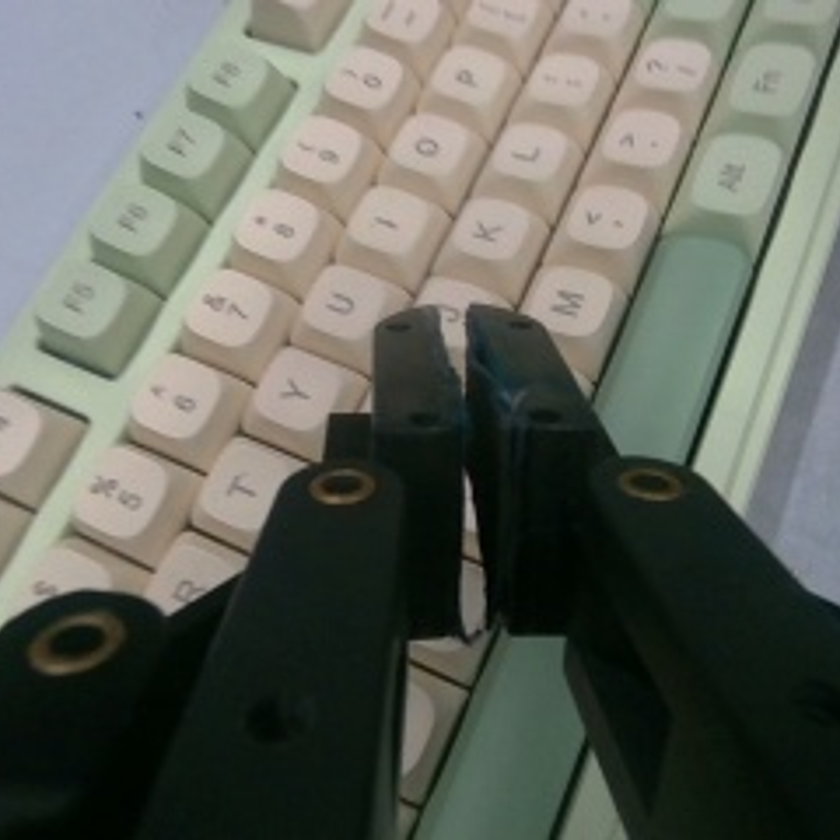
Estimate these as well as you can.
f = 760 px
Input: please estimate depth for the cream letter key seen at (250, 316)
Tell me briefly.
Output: Roughly 13.8cm.
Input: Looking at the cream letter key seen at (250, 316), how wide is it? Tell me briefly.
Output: Somewhere near 1.7cm.
